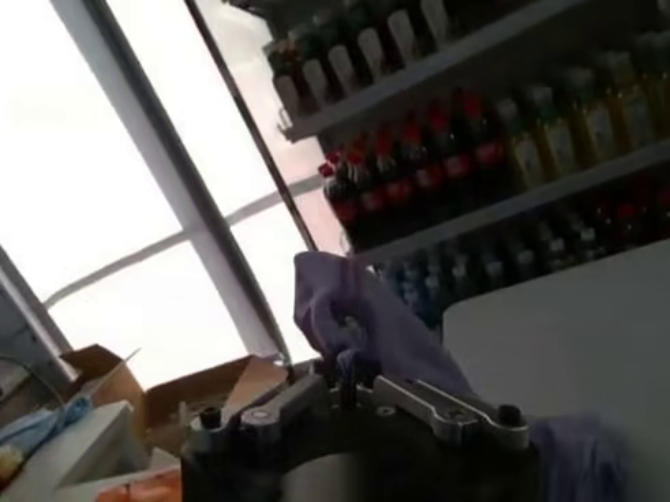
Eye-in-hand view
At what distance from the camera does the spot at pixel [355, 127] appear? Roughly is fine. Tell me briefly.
5 feet from the camera.
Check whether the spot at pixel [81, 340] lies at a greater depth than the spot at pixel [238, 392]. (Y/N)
Y.
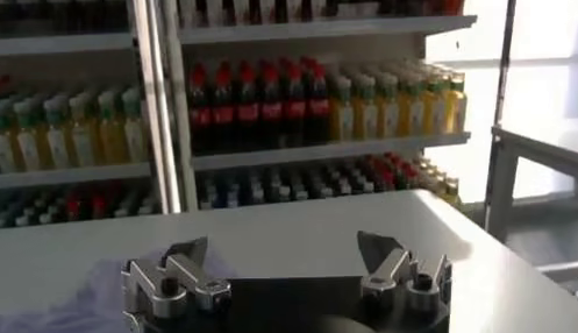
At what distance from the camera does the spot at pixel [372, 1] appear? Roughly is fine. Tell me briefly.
4 feet from the camera.
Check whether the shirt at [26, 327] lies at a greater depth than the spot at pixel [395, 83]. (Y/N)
N.
